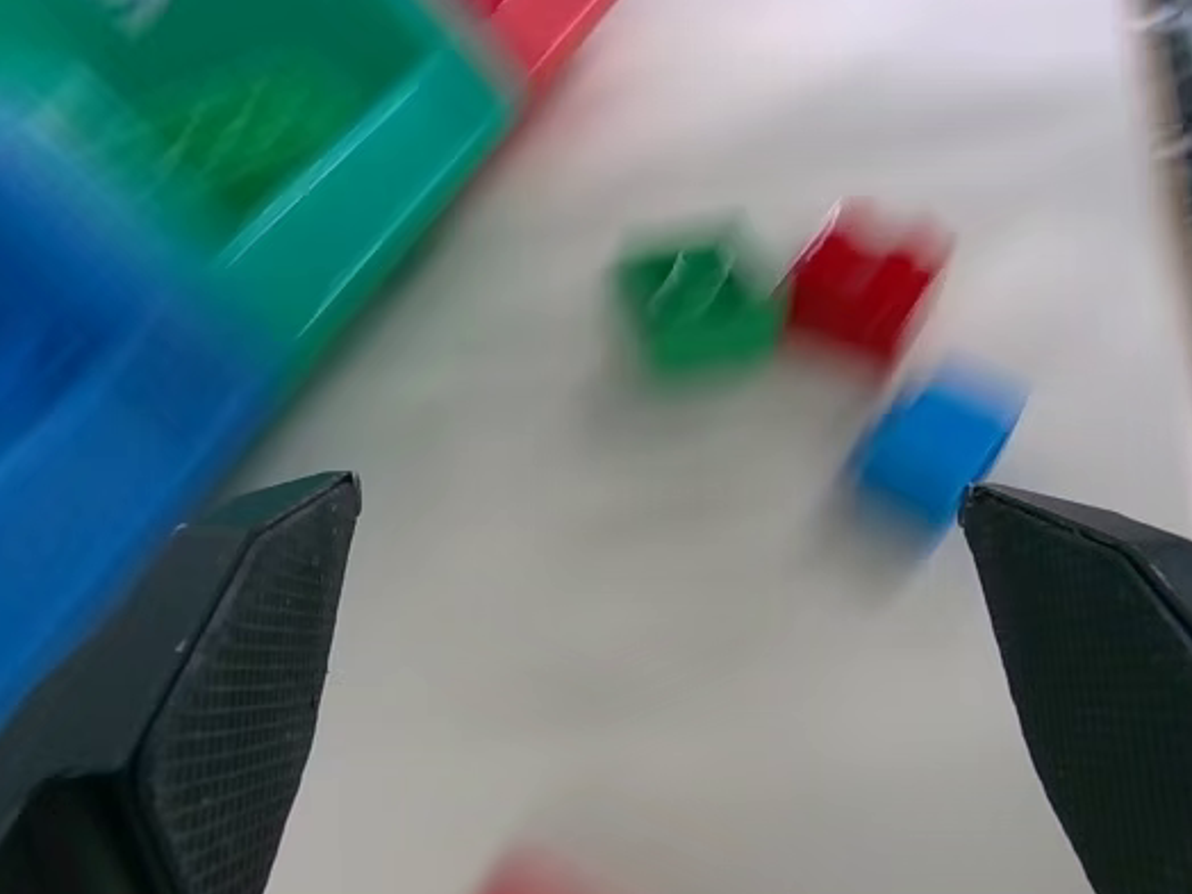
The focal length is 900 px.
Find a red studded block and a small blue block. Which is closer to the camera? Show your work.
Red studded block: pixel (861, 280), depth ≈ 21.0 cm
Small blue block: pixel (942, 433), depth ≈ 18.7 cm
Compare the depths: 18.7 < 21.0
Answer: small blue block
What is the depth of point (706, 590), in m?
0.174
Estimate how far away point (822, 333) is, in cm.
21.5
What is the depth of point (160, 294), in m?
0.173
